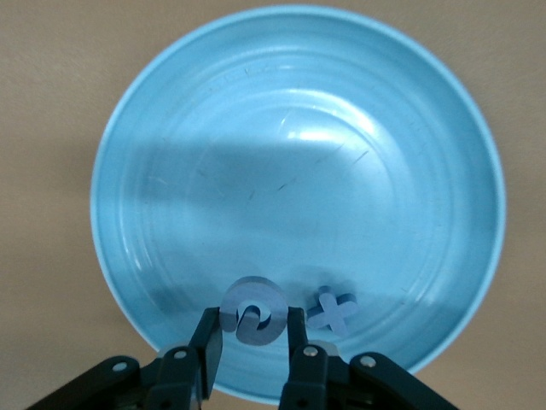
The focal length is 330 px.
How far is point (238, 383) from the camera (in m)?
0.181
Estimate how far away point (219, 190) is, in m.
0.178
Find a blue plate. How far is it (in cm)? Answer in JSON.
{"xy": [296, 147], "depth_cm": 16.9}
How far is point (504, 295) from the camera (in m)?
0.178
